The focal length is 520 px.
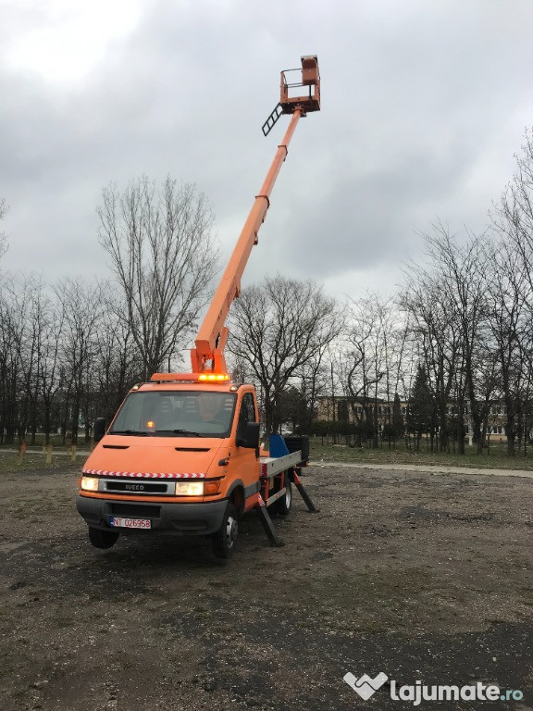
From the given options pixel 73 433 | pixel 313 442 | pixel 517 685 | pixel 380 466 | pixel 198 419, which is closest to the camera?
pixel 517 685

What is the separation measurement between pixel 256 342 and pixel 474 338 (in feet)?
65.7

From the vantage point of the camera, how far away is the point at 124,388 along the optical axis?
37562 millimetres

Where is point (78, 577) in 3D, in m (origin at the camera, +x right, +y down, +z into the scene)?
(-2.16, 2.54, 5.95)

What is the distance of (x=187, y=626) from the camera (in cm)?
455

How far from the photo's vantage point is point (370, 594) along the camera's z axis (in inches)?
214

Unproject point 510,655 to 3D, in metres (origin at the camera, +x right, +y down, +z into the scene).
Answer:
(1.89, 2.33, 4.03)

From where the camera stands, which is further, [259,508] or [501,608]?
[259,508]

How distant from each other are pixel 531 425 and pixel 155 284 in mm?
24037

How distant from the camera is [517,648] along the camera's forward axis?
417 cm

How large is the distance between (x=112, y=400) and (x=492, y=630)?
1441 inches

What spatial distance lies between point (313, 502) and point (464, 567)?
529cm

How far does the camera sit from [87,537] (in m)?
7.87

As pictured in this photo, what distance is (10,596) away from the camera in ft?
17.3

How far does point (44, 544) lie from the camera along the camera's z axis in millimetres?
7426

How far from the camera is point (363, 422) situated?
159ft

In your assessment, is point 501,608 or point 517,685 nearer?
point 517,685

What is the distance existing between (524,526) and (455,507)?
6.04 feet

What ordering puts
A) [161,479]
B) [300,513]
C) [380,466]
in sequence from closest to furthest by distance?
[161,479] → [300,513] → [380,466]

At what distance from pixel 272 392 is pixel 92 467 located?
39.6 metres

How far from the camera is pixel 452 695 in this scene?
3447 mm

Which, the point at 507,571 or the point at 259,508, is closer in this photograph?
the point at 507,571

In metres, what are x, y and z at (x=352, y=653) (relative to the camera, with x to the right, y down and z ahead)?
(0.67, 2.33, 4.05)
